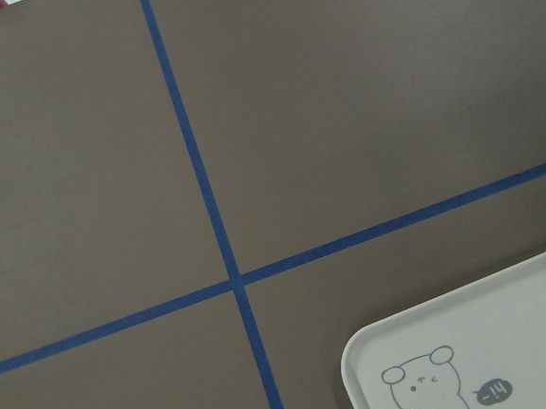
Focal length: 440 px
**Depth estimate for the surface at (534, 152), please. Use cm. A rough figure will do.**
Looks like 39 cm.

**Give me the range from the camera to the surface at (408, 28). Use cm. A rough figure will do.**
It's about 45 cm away.

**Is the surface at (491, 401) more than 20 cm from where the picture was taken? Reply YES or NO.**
YES

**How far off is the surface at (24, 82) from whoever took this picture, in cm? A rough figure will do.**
It's 47 cm away.

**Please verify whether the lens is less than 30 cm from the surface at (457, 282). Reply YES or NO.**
NO

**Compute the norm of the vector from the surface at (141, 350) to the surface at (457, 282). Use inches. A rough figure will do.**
My estimate is 11 in.

